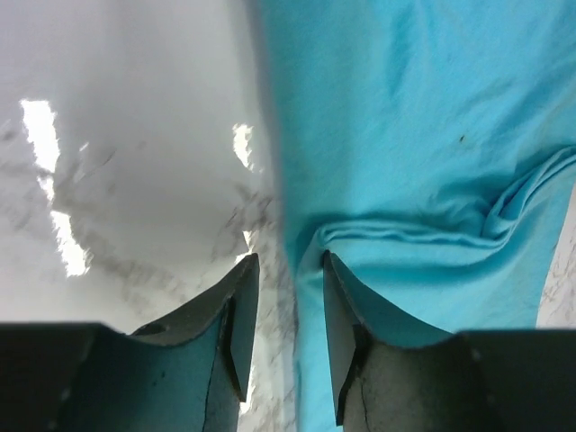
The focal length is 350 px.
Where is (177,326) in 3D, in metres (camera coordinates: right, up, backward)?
(-0.025, -0.023, -0.075)

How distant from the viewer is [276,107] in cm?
13.3

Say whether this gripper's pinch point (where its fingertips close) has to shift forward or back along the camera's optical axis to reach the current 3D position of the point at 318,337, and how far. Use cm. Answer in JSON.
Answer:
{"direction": "forward", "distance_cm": 4.2}

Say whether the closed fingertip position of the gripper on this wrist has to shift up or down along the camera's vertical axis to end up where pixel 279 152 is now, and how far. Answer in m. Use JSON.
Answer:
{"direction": "up", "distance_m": 0.045}

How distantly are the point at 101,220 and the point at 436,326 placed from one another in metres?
0.19

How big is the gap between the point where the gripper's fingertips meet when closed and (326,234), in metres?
0.02

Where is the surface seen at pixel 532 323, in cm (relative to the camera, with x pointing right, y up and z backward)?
(18.7, -8.3, -27.2)

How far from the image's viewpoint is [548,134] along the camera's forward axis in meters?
0.19

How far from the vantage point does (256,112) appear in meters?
0.13

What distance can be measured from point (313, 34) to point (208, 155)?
0.06 meters

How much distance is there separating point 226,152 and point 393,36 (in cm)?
7.6

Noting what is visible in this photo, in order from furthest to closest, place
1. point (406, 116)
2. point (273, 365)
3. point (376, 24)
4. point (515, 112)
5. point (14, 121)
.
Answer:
point (273, 365) > point (515, 112) > point (406, 116) > point (376, 24) > point (14, 121)

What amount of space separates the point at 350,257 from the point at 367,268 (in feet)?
0.04

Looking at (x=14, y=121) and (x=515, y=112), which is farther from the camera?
(x=515, y=112)

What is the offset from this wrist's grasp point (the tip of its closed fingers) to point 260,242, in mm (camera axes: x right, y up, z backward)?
(-13, 7, -8)

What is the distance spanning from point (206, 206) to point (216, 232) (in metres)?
0.01

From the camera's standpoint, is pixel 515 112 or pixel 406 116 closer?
pixel 406 116

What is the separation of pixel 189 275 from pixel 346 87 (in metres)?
0.10

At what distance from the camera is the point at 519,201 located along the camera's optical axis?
0.19 metres

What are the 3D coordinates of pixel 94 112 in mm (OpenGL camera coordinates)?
(-62, 33, -110)

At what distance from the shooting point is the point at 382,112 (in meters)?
0.14

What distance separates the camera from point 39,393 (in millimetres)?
30

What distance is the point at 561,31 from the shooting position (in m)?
0.17

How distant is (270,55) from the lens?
4.86 inches

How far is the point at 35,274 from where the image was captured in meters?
0.12

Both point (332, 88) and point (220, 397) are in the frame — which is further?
point (332, 88)

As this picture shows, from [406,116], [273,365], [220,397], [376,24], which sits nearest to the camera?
[220,397]
